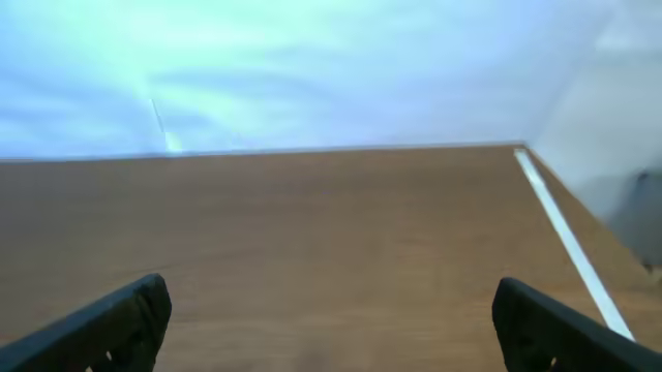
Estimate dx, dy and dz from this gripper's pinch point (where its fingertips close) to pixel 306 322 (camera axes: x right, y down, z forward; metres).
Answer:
(-0.030, 0.144, 0.342)

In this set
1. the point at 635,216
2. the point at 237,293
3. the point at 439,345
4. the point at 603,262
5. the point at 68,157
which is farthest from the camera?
the point at 635,216

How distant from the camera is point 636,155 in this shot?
87.2 centimetres

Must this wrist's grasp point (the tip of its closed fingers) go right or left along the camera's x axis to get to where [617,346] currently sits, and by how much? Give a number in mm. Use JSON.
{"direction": "right", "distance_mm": 53}

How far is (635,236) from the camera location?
1.043 m

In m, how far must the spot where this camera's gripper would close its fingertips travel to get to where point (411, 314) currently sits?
0.399

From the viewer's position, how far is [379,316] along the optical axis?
1.489 ft

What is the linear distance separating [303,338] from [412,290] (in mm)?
168

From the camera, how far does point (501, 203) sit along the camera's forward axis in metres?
0.638

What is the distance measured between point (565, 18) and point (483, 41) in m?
0.148

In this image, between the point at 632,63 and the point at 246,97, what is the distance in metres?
0.784

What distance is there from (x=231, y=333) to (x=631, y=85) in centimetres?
92.4

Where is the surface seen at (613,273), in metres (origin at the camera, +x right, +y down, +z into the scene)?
(0.443, 0.131, 0.524)

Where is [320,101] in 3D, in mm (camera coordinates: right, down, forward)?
(-18, -173, 667)

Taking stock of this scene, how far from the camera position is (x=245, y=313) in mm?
448

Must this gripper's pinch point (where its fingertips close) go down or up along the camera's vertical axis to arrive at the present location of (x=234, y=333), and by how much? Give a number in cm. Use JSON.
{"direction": "down", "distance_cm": 15.2}

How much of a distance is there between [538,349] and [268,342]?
0.394 metres

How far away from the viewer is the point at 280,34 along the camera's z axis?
0.575 metres

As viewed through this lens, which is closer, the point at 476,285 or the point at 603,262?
the point at 476,285

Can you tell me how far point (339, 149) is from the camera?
29.55 inches

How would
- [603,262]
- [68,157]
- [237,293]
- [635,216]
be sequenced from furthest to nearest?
1. [635,216]
2. [68,157]
3. [603,262]
4. [237,293]

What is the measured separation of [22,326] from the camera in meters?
0.422

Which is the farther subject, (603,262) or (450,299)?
(603,262)

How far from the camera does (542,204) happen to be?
64.1 centimetres

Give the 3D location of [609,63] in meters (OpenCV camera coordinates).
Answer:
(0.570, -0.257, 0.683)

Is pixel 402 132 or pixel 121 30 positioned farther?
pixel 402 132

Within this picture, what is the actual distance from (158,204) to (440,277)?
48.8cm
